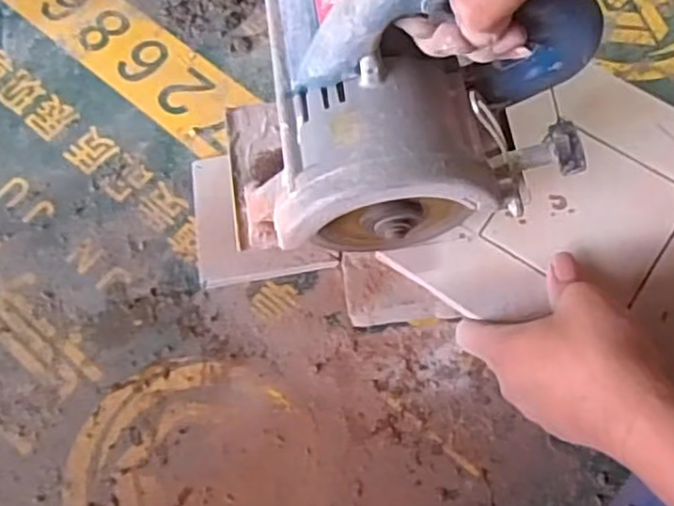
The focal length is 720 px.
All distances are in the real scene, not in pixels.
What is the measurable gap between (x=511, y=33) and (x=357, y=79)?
7.9 cm

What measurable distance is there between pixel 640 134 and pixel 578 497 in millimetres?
235

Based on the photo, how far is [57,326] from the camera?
1.716 ft

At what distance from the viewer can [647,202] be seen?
436 millimetres

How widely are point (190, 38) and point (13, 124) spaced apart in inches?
6.02

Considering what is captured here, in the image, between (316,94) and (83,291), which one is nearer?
(316,94)

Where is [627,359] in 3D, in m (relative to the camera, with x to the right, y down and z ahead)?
(0.143, 0.052, 0.340)

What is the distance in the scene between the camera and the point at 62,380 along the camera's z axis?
0.509m

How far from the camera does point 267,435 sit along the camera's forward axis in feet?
1.561

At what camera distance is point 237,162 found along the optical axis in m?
0.441

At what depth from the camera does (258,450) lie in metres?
0.474

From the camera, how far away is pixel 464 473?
452mm

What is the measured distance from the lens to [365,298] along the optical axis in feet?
1.482

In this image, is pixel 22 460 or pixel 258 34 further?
pixel 258 34

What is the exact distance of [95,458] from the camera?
0.488 meters

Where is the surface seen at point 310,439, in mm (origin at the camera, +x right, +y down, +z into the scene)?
(-16, 121, 471)

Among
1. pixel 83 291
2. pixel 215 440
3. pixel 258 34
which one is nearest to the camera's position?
pixel 215 440

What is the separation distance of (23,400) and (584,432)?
0.368 metres

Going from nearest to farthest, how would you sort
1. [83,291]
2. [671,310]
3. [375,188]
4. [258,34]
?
[375,188] → [671,310] → [83,291] → [258,34]

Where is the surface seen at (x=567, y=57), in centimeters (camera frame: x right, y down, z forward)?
(12.1, -10.3, 36.4)

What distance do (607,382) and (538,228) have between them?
12.8cm

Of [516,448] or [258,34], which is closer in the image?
[516,448]

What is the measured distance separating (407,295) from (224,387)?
0.463 feet
